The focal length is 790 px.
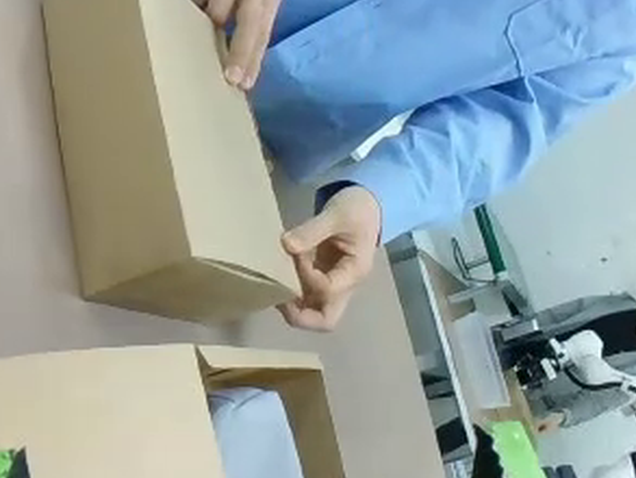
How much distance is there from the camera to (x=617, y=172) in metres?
3.50

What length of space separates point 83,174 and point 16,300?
109 mm

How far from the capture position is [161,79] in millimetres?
494

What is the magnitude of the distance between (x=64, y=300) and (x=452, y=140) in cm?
41.5

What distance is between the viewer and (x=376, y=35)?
733mm

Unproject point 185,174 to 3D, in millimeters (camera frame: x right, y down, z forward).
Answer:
(-81, -40, 480)

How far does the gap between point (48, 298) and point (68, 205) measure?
78 mm

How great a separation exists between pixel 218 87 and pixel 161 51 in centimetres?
8.0

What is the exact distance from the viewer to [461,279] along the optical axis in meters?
2.37

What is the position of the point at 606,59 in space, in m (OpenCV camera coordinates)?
(0.295, -0.179, 0.751)

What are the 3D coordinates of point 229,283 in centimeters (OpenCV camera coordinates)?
(-6.1, 3.0, 53.6)

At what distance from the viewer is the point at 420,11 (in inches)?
28.32

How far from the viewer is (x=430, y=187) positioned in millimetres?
726

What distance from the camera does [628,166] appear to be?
3.49 meters

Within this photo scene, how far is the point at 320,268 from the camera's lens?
2.189 ft

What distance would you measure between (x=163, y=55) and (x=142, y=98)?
0.04 metres

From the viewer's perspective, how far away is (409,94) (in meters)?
0.77

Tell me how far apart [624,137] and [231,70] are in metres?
3.31
